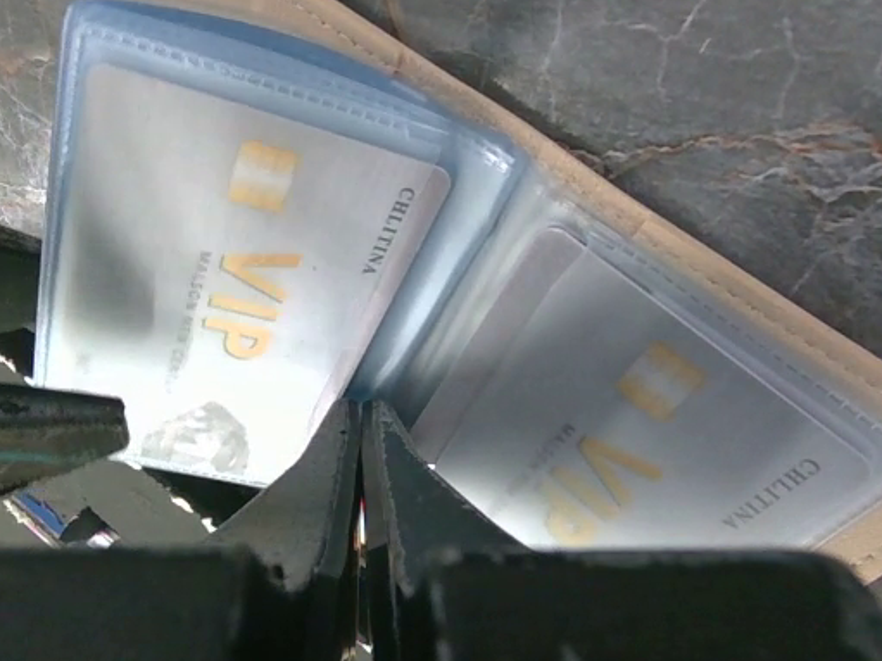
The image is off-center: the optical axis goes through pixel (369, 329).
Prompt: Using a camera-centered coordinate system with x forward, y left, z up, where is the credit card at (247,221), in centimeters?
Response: (12.0, 2.0, 1.7)

